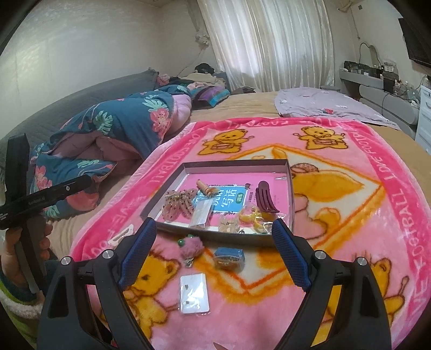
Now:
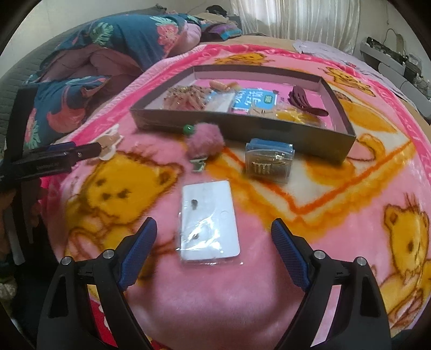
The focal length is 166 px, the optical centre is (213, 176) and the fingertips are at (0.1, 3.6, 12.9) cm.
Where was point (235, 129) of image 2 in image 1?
[211, 236]
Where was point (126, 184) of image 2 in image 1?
[146, 271]
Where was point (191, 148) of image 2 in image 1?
[183, 253]
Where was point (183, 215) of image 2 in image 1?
[181, 292]
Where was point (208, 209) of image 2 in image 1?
[193, 289]
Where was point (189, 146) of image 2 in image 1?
[182, 252]
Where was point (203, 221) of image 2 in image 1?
[191, 295]
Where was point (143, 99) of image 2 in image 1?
[148, 206]
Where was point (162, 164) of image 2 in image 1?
[167, 259]
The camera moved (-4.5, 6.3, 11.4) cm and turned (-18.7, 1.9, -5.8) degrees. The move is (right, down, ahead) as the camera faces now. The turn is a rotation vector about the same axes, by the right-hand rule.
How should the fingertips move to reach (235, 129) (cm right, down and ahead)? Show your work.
Same point in image 1: (211, 236)
Lens distortion: too large to triangulate
Estimated depth ≈ 17.5 cm
Right of the camera ≈ 2.4 cm
Down from the camera ≈ -5.3 cm
Offset = (right, down, depth) − fingertips = (2.4, -5.3, 17.5) − (0.1, 3.6, 12.9) = (2.3, -8.9, 4.6) cm
If I closed now, would that point be between the fingertips? no
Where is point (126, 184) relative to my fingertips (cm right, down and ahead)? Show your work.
Same point in image 1: (146, 271)
Lens distortion: too large to triangulate
Estimated depth ≈ 16.8 cm
Right of the camera ≈ -9.9 cm
Down from the camera ≈ 0.9 cm
Offset = (right, down, depth) − fingertips = (-9.9, 0.9, 16.8) − (0.1, 3.6, 12.9) = (-10.0, -2.7, 3.9) cm
If I closed now, would that point be between the fingertips? no
